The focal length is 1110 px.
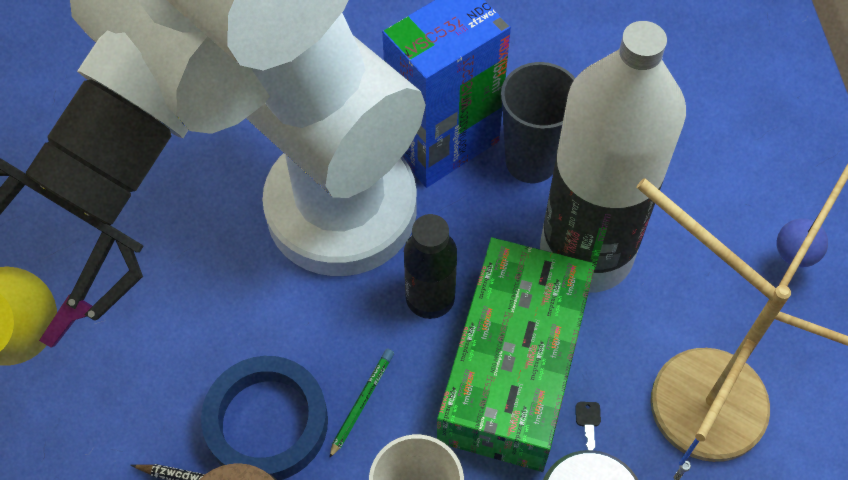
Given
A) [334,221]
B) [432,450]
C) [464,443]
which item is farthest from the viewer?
[334,221]

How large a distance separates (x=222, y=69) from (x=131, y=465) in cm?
37.4

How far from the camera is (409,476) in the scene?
90.9 centimetres

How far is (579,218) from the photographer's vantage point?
90.1 centimetres

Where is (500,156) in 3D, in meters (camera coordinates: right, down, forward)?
(0.074, -0.081, 1.078)

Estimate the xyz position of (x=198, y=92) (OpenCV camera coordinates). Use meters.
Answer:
(-0.149, -0.098, 0.734)

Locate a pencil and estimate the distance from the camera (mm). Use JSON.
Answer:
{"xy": [361, 401], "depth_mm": 951}

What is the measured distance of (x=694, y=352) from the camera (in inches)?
38.00

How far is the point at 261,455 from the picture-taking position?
93.7 centimetres

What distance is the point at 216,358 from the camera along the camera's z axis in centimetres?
97.9

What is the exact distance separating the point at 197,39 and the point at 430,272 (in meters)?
0.303

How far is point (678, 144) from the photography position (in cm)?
108.3

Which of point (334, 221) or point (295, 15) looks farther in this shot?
point (334, 221)

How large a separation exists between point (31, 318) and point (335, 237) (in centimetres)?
31.8

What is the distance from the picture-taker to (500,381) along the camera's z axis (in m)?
0.901

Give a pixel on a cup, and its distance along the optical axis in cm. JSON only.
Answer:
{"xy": [535, 105], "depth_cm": 103.9}

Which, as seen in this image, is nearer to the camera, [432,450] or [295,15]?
[295,15]

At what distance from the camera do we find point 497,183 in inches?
41.85

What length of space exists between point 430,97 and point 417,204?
14.7 cm
